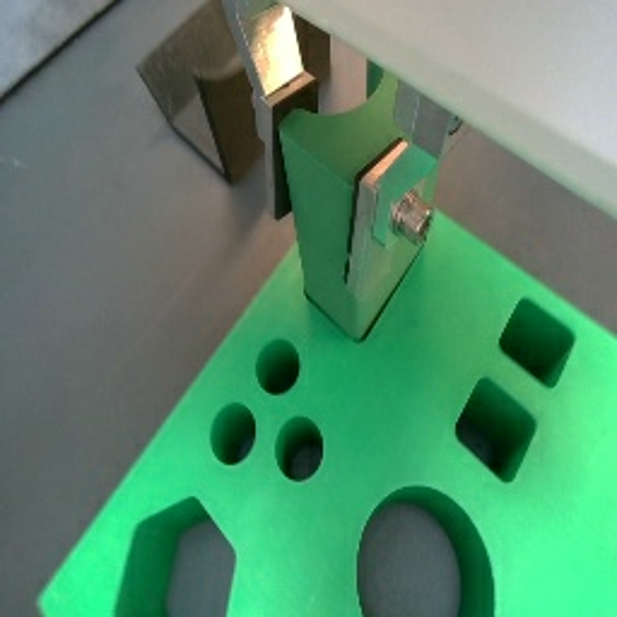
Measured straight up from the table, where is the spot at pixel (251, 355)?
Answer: approximately 4.7 centimeters
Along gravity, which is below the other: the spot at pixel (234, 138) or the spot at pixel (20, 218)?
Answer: the spot at pixel (20, 218)
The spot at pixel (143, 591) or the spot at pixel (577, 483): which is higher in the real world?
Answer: the spot at pixel (577, 483)
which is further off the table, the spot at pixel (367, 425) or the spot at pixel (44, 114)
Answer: the spot at pixel (367, 425)
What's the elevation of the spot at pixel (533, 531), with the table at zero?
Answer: approximately 4.8 centimeters
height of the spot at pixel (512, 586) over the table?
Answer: approximately 4.8 centimeters
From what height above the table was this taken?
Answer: approximately 21.9 centimeters
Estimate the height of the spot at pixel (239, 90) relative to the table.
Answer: approximately 5.0 centimeters
